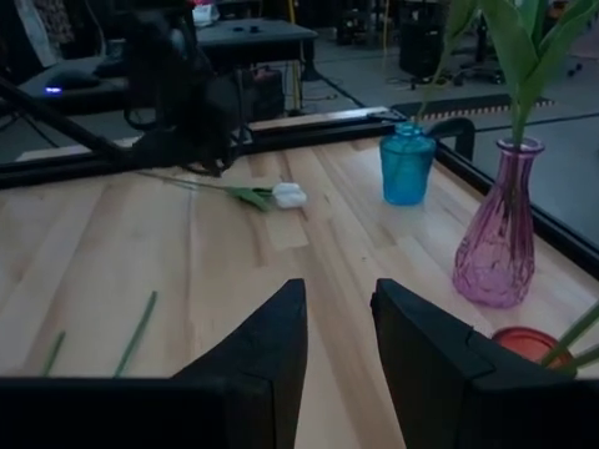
How far away from the viewer does the spot at (525, 371) sit, in millimeters? Reply in plain English.
Answer:
It's roughly 60 mm from the lens.
I want to know how far the spot at (315, 361) is from the camera. Give it in millimeters. Reply in plain English.
Answer:
It's 323 mm away.
Which has the lower depth value, the spot at (31, 92) or the spot at (132, 167)? Reply in plain English.
Answer:
Going with the spot at (132, 167).
Give me the range from the camera to the spot at (530, 91). Give it in millimeters. Reply in plain English.
Answer:
It's roughly 272 mm from the lens.
Who is nearer to the camera, the spot at (174, 366) or the spot at (516, 424)? Reply in plain English.
Answer:
Should be the spot at (516, 424).
Quick check: how far is the spot at (516, 424) from the spot at (174, 366), in millimeters? Reply in plain English.
Answer:
About 323 mm, straight-line.
